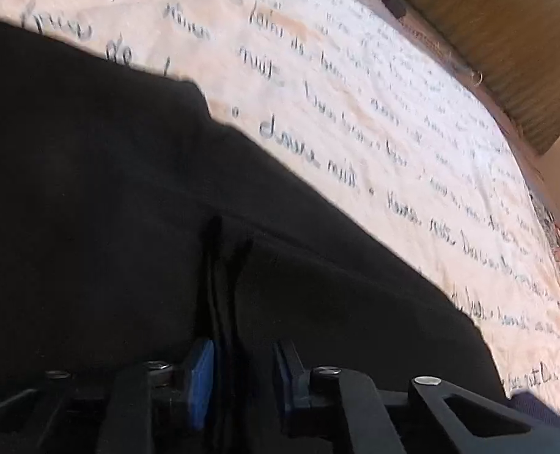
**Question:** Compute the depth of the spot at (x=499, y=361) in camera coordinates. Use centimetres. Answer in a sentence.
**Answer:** It's about 36.3 cm away.

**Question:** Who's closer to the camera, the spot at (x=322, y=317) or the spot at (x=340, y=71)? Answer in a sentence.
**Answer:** The spot at (x=322, y=317) is nearer the lens.

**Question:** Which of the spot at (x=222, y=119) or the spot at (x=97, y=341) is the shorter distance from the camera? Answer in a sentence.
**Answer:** That's the spot at (x=97, y=341).

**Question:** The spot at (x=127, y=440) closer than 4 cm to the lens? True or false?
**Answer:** false

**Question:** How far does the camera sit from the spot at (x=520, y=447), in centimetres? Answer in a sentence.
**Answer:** It's roughly 6.2 cm from the lens.

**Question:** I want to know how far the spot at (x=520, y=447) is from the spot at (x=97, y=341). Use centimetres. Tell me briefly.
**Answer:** approx 12.0 cm

